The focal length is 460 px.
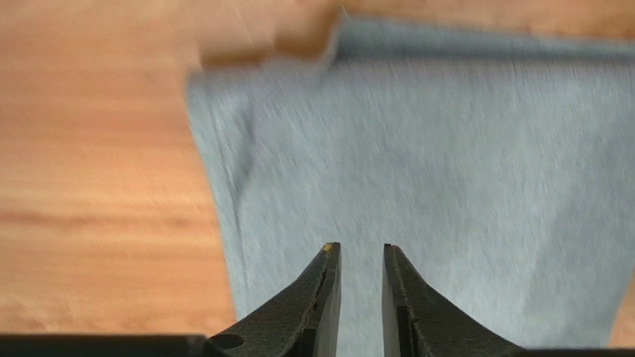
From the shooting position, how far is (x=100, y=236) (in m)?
0.276

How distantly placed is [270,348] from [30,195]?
0.242 m

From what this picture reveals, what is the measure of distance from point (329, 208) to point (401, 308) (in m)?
0.176

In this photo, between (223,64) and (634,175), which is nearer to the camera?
(223,64)

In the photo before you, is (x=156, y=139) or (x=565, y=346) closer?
(x=156, y=139)

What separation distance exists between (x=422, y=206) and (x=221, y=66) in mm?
134

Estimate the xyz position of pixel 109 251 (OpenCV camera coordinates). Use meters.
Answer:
(-0.122, 0.043, 0.281)

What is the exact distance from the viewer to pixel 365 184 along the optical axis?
25.7 centimetres

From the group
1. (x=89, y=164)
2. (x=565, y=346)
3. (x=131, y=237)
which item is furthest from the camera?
(x=565, y=346)

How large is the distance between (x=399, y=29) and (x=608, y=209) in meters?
0.175

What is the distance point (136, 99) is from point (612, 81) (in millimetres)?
242

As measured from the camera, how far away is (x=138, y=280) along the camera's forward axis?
0.293 metres

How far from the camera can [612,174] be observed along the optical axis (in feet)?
0.828

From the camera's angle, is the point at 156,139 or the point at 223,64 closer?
the point at 223,64

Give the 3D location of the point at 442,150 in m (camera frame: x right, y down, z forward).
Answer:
(0.069, -0.016, 0.246)

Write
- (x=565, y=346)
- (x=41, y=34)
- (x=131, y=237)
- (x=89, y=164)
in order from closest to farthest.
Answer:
(x=41, y=34) → (x=89, y=164) → (x=131, y=237) → (x=565, y=346)

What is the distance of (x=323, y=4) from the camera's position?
0.210 m

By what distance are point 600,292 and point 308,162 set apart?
0.230 meters

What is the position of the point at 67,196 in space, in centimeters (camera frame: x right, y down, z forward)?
(-13.5, 1.0, 26.2)

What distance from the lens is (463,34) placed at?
0.215 meters

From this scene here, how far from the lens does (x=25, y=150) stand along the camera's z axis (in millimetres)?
249

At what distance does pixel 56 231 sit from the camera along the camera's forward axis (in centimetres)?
27.4

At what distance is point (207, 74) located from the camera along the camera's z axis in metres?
0.227
